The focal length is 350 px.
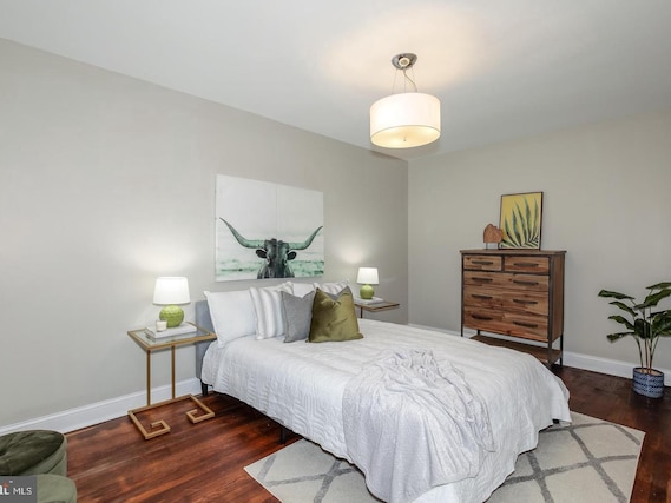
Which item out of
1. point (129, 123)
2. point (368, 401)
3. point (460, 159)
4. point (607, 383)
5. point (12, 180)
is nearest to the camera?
point (368, 401)

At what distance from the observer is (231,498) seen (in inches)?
72.7

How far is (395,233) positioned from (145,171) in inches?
132

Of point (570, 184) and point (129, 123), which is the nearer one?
point (129, 123)

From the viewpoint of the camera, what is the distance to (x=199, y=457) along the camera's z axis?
7.25 feet

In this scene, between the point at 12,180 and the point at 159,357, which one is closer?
the point at 12,180

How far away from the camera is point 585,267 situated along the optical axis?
3853mm

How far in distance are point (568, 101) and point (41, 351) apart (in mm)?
4717

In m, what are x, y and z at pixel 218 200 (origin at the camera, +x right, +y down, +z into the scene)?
(-1.09, -0.47, 3.30)

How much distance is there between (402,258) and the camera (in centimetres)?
528

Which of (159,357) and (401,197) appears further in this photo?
(401,197)

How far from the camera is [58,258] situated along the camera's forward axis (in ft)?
8.17

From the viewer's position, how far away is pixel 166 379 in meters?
3.02

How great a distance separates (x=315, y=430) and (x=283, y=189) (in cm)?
247

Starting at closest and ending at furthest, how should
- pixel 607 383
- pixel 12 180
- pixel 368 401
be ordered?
pixel 368 401 → pixel 12 180 → pixel 607 383

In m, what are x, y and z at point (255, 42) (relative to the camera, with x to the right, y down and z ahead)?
(-0.53, -1.38, 2.34)

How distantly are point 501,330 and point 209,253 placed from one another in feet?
10.5

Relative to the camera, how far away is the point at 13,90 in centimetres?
233

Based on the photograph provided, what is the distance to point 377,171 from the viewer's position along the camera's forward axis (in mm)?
4916

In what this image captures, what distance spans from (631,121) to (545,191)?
3.19 feet

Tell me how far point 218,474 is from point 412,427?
1.22m

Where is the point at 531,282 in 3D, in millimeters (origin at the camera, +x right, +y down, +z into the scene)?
(2045, 321, 3713)

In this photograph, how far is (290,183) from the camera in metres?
3.87
